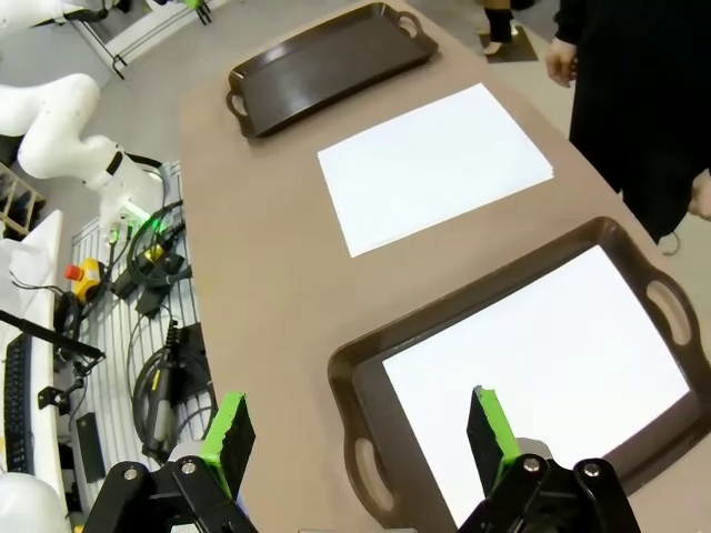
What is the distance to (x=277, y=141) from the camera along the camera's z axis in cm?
67.1

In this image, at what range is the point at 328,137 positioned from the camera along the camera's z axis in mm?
638

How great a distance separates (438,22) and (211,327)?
2401 millimetres

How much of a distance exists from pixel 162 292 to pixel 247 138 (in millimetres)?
364

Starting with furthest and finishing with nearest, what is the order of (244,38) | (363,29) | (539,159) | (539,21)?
1. (244,38)
2. (539,21)
3. (363,29)
4. (539,159)

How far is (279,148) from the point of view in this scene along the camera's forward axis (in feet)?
2.166

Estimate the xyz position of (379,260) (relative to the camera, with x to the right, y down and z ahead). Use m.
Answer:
(0.026, -0.025, 0.513)

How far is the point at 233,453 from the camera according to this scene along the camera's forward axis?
11.0 cm

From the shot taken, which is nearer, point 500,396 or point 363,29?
point 500,396

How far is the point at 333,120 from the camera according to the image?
2.140ft

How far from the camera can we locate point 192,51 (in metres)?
3.028

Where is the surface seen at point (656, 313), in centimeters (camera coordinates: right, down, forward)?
(34.3, 3.9, 37.3)

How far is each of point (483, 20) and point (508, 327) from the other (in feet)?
7.788

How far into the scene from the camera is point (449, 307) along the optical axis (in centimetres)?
44.0

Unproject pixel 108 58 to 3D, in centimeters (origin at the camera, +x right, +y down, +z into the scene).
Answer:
(-276.4, -244.2, 331.9)

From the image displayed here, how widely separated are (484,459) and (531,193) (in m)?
0.457

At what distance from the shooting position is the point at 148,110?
2.765 m

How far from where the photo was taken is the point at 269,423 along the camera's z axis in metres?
0.460

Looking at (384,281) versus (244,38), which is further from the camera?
(244,38)

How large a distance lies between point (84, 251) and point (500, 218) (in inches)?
41.66

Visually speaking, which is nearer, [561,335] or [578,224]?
[561,335]

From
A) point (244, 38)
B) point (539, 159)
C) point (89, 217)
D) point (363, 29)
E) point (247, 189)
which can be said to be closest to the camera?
point (539, 159)

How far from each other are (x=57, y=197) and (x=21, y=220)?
1.288 feet
